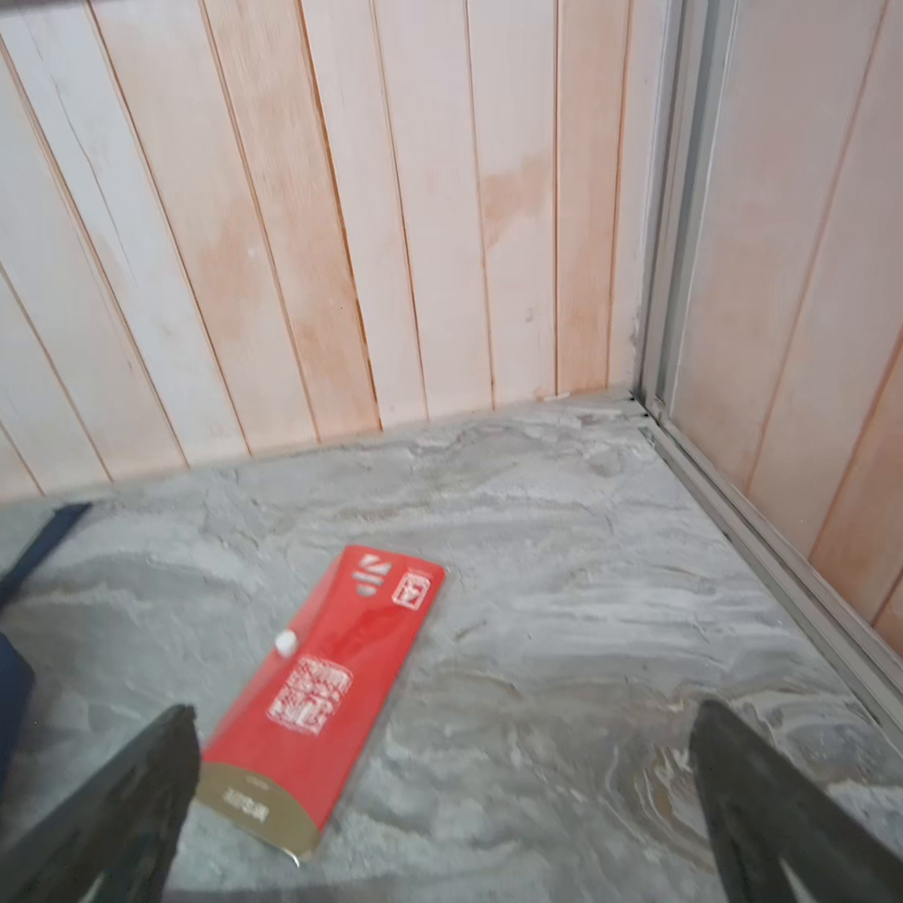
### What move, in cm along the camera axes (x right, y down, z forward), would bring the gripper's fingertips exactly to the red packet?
(-7.8, 9.6, 16.0)

